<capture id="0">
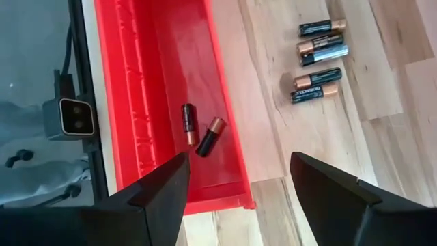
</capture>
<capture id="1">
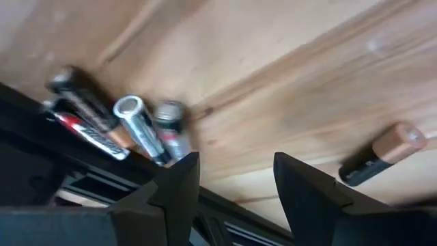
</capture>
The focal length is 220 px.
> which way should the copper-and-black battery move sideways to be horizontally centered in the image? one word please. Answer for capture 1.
Left.
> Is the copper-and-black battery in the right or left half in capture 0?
Right.
